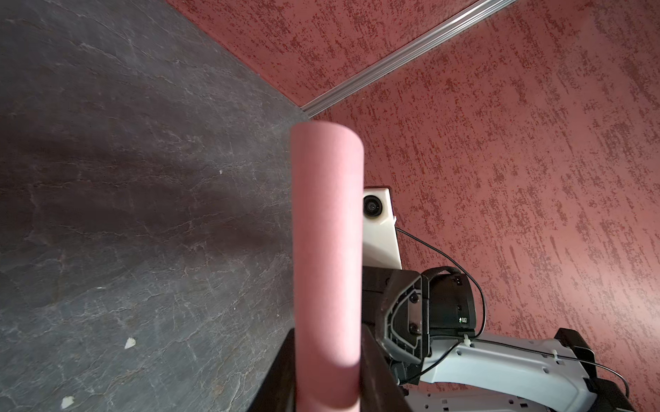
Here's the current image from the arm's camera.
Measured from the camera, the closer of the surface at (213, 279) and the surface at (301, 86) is the surface at (213, 279).
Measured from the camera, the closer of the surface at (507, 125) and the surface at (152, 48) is the surface at (152, 48).
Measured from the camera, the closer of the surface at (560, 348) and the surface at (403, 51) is the surface at (560, 348).
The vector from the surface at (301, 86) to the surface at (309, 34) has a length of eighteen centimetres.
